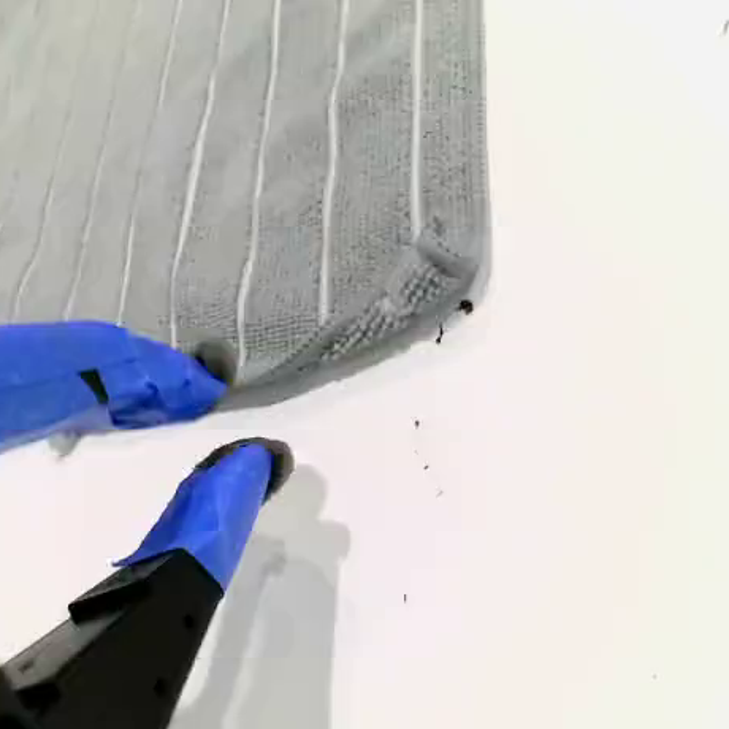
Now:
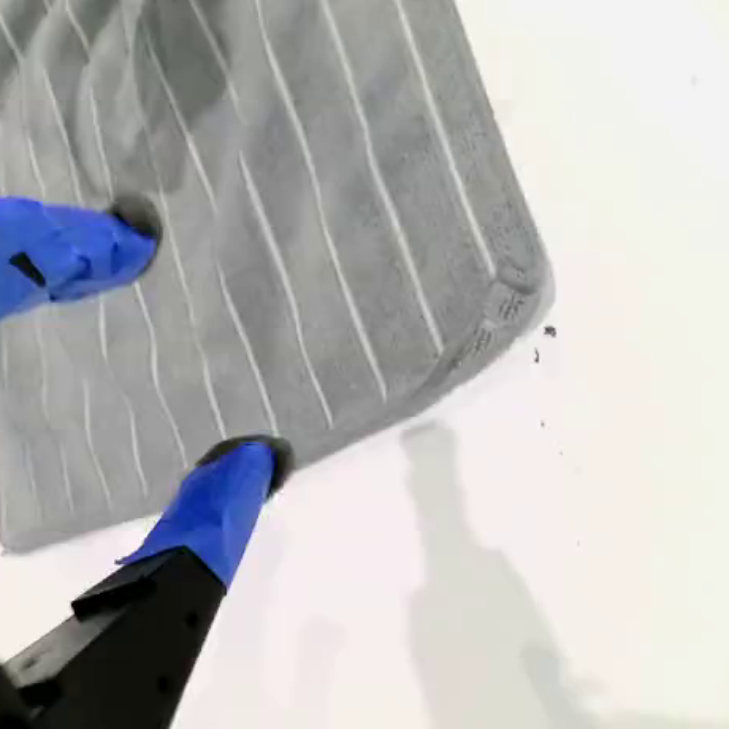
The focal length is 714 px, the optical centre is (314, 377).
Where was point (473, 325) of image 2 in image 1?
[367, 302]
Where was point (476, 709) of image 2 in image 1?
out of view
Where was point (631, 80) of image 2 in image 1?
out of view
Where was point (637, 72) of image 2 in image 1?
out of view
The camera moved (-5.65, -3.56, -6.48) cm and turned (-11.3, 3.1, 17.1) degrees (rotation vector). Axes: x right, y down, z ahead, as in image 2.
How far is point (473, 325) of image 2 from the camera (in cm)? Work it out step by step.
In image 1: (367, 302)
Lens distortion: small
Without the rotation = (367, 302) rotated by (11.3, -3.1, -17.1) degrees = (283, 150)
Parallax in x = 283 - 473 = -190 px
Pixels from centre = 283 - 314 = -31 px
Depth = (focal length * move right - pixels from centre * move ahead) / parallax = (714 * (-5.65) - (-31) * (-6.48)) / (-190) = (-4034.1 - 200.88) / (-190) = -4234.98 / (-190) = 22.3 cm
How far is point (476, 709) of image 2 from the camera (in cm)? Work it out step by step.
In image 1: out of view, so can't triangulate
Depth ≈ 22.4 cm
